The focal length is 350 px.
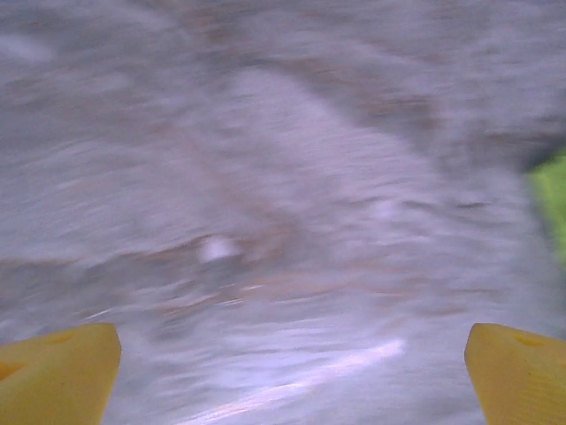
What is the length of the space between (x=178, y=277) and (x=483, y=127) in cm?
27.5

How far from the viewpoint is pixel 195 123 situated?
0.242 meters

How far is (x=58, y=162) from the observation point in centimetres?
22.3

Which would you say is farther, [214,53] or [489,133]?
[489,133]

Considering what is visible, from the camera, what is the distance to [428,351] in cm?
27.9

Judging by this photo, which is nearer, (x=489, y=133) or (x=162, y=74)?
(x=162, y=74)

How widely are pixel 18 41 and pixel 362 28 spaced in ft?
0.783

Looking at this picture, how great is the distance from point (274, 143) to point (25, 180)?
164 mm

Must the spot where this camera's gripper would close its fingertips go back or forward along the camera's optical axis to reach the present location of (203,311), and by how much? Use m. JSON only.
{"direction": "forward", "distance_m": 0.148}

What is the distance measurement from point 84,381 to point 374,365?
234mm

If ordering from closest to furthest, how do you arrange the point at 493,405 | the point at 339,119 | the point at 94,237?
the point at 493,405, the point at 94,237, the point at 339,119

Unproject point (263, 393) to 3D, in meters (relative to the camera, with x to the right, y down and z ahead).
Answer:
(-0.018, 0.130, 0.249)

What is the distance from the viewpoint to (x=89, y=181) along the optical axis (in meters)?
0.227

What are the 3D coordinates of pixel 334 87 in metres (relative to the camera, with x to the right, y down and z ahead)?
(0.036, -0.096, 0.265)

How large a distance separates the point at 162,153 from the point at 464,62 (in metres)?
0.257

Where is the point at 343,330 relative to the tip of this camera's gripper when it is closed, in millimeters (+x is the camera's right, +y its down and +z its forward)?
(41, 54, 170)

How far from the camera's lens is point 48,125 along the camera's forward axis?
0.222 metres

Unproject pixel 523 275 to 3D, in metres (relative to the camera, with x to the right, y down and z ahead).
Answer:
(0.207, 0.055, 0.301)

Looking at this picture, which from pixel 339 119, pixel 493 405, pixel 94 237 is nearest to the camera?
pixel 493 405

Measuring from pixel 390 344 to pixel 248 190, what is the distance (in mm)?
163

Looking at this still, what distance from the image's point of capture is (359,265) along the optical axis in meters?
0.266

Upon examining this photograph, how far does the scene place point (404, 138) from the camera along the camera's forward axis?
10.91 inches

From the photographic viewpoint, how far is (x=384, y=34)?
275mm

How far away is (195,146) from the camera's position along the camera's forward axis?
0.242m

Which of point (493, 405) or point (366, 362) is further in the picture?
point (366, 362)

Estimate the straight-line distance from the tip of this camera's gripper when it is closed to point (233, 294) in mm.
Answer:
159

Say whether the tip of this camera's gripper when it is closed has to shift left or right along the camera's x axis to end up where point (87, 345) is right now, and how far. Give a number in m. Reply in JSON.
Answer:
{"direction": "left", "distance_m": 0.048}
